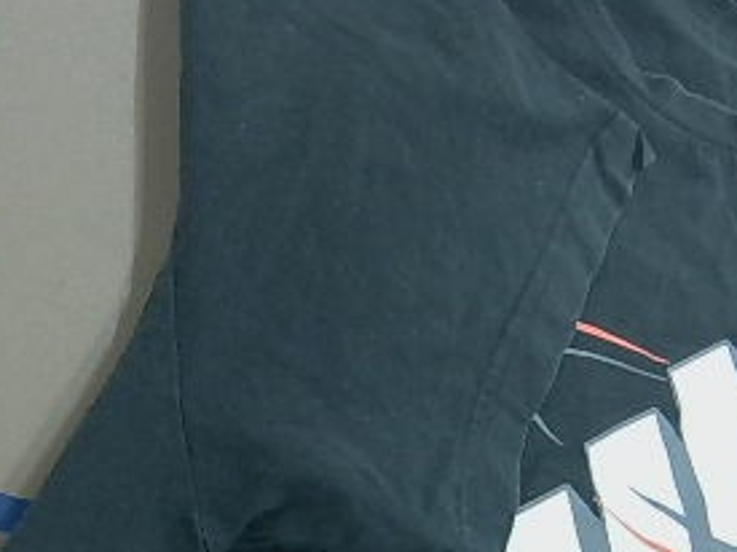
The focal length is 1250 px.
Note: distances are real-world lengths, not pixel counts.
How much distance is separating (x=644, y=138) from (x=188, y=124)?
18.8 cm

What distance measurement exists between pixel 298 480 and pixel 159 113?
0.381ft

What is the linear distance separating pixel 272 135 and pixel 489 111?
9.0cm

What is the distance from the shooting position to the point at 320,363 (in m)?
0.368

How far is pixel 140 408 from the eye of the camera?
0.334 m

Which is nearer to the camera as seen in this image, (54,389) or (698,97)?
(54,389)

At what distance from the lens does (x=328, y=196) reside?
39.1cm

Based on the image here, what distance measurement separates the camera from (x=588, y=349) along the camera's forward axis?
43.7 cm

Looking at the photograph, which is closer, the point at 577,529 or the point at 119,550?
the point at 119,550

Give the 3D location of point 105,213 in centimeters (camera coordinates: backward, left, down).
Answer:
(-35.2, 7.4, -1.8)

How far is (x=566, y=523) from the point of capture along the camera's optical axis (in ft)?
1.348

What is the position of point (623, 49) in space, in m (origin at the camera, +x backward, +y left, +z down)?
(-0.483, -0.093, -0.083)

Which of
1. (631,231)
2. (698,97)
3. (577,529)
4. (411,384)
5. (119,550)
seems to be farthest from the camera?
(698,97)

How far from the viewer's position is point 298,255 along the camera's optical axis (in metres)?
0.378

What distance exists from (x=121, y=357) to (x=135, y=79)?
0.086 metres

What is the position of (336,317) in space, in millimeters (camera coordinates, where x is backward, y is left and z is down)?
(-378, 10, 13)

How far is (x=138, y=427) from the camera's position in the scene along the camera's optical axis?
0.332 metres

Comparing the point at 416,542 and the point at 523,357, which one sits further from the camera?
the point at 523,357

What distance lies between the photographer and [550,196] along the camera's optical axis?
0.445 m

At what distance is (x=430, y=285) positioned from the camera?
0.403 meters

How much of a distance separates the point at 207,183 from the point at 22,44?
6.4 cm

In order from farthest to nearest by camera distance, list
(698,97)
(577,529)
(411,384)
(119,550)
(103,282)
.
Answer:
(698,97) > (577,529) > (411,384) > (103,282) > (119,550)

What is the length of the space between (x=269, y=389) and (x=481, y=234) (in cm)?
10.5
